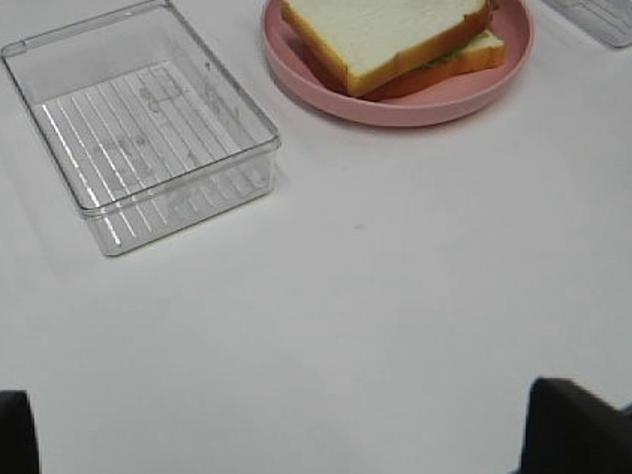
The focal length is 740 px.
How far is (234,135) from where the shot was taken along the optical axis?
0.530 m

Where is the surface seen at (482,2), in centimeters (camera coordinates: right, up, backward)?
(12.3, 17.3, -55.8)

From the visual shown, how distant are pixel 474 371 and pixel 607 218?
0.152 m

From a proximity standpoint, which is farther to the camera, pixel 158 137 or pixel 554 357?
pixel 158 137

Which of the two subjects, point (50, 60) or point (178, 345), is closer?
point (178, 345)

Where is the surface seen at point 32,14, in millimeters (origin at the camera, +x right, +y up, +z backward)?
(-247, 193, -636)

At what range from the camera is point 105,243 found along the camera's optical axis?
0.456 meters

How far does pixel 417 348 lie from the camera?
42.0cm

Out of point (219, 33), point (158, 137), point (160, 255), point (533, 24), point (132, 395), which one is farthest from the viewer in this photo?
point (219, 33)

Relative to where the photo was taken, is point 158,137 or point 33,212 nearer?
point 33,212

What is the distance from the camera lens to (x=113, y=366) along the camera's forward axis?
0.407 meters

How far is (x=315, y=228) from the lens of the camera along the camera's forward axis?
0.478m

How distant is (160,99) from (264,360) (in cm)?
24.7

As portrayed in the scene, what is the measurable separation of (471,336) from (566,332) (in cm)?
5.4

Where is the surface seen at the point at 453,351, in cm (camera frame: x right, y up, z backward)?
(7.6, -6.4, -41.9)

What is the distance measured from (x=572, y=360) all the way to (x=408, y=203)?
14.3 centimetres

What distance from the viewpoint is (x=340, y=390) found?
40.1 cm

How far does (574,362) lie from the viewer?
0.416 metres

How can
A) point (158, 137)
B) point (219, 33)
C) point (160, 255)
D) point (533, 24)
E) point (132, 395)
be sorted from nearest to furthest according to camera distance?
1. point (132, 395)
2. point (160, 255)
3. point (158, 137)
4. point (533, 24)
5. point (219, 33)

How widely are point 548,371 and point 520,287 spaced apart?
5.7cm

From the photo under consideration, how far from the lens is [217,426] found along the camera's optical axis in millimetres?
385

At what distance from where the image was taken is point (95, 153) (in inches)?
20.53

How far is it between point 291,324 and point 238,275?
49mm
